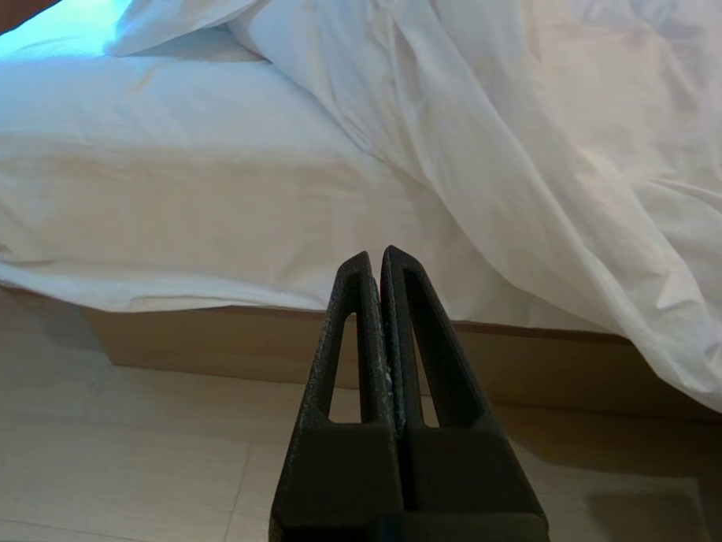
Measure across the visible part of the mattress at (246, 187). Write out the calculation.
Real span ≈ 35.7 cm
Edges: (242, 305), (252, 54)
Span in the image = √((252 − 242)² + (305 − 54)²) = 251 px
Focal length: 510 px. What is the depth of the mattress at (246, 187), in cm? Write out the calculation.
Distance from the camera = focal length × real span ÷ span in the image = 510 × 35.7 ÷ 251 = 72.5 cm
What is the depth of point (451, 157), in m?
0.488
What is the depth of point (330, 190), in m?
0.630
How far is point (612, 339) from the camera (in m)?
0.775
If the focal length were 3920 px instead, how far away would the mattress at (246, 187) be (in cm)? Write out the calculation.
Distance from the camera = focal length × real span ÷ span in the image = 3920 × 35.7 ÷ 251 = 557.5 cm
